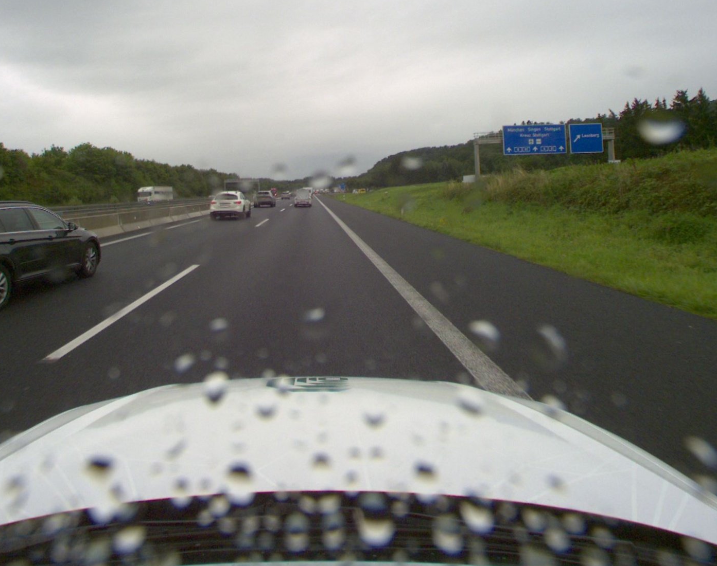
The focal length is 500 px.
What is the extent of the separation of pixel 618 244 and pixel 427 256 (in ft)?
15.1

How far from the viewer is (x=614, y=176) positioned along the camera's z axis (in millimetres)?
17749

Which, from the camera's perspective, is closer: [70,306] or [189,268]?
[70,306]

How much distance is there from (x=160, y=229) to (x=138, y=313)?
1585 centimetres

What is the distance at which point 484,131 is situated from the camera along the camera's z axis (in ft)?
224

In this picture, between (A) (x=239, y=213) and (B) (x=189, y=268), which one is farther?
(A) (x=239, y=213)

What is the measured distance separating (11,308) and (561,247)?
11763 millimetres

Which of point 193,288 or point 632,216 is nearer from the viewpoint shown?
point 193,288

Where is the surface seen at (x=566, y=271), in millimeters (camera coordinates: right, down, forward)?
(3853, -277, 10073)

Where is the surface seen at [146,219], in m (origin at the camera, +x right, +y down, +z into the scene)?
(-9.65, -2.76, 21.55)

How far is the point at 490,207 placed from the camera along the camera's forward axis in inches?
996

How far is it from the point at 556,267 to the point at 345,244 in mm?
5746

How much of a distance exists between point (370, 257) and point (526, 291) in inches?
167

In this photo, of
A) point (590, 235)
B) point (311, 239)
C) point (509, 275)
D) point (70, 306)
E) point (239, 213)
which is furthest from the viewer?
point (239, 213)

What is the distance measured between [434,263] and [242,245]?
19.5ft

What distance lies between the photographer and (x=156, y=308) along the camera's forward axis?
6.39 meters

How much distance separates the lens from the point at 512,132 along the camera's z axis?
225 ft

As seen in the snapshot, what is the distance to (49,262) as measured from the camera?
7.43m

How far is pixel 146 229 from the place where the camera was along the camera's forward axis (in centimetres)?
2036

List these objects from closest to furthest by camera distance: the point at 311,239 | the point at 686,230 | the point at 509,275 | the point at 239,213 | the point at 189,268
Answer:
the point at 509,275 < the point at 189,268 < the point at 686,230 < the point at 311,239 < the point at 239,213

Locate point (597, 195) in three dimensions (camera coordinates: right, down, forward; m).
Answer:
(7.92, -2.98, 17.56)

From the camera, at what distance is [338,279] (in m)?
8.82

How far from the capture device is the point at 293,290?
779 centimetres
